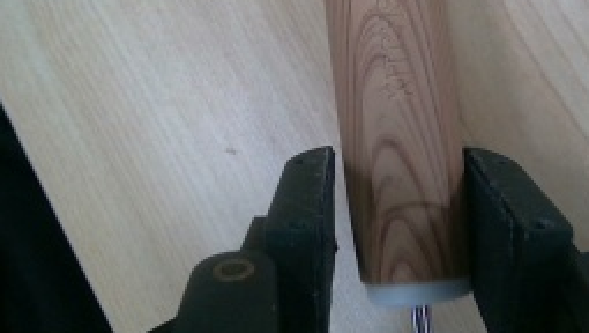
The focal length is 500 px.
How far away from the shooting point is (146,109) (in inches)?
5.66

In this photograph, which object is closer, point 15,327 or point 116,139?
point 116,139

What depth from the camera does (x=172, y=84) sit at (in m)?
0.139

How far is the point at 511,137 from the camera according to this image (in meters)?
0.101

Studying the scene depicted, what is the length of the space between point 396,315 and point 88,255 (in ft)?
0.308

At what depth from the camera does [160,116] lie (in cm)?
14.2

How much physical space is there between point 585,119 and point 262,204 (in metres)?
0.078

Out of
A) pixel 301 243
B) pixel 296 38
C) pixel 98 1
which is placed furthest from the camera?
pixel 98 1

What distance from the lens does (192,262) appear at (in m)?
0.141

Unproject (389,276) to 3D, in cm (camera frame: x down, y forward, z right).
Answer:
(1.9, 8.5, 1.7)

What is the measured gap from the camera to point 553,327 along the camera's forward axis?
7.1 centimetres

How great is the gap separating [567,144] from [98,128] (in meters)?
0.124

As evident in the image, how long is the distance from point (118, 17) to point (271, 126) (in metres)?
0.055

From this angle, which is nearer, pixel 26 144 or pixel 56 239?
pixel 26 144

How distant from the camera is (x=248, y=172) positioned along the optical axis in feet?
0.430

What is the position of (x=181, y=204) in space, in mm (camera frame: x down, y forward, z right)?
(10, 141, -30)

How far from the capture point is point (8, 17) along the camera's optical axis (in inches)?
6.45

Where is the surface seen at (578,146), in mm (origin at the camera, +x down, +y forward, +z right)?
(-4, 95, 58)

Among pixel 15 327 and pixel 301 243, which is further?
pixel 15 327

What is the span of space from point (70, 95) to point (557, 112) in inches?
5.19

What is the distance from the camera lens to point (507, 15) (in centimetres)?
10.0

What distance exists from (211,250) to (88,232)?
42mm

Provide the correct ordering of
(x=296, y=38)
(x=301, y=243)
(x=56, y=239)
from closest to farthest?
1. (x=301, y=243)
2. (x=296, y=38)
3. (x=56, y=239)
